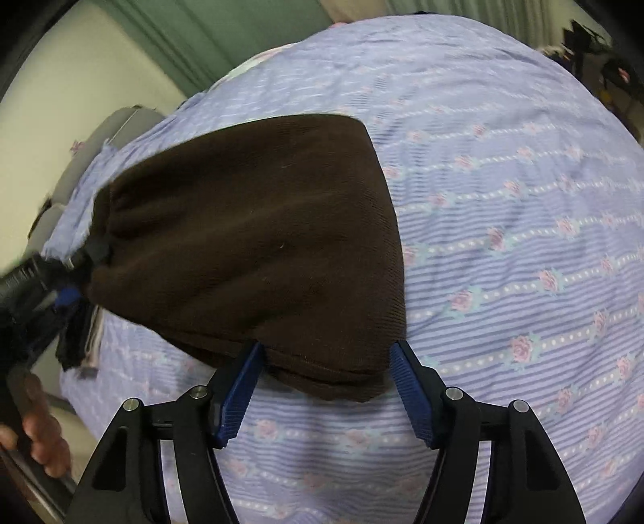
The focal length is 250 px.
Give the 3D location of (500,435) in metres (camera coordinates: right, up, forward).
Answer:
(0.057, -0.051, 0.053)

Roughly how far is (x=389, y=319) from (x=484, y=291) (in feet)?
0.320

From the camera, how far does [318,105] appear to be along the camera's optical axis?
0.348m

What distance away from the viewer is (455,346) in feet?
0.527

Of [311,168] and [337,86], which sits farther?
[337,86]

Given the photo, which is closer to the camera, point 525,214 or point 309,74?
point 525,214

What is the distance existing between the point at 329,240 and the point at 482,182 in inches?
7.16

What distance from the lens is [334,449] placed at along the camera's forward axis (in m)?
0.164

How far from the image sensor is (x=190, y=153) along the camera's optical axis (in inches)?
5.01

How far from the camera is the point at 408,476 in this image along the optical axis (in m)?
0.135

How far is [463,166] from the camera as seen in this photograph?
8.43 inches

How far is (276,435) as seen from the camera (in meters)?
0.186

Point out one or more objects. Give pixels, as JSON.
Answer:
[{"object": "pants", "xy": [258, 234]}]

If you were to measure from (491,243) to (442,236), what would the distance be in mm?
46

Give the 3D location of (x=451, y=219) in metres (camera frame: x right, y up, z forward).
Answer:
(0.113, 0.052, 0.199)

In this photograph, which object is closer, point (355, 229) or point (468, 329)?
point (355, 229)

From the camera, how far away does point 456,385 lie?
0.149m

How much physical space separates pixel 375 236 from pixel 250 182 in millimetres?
83
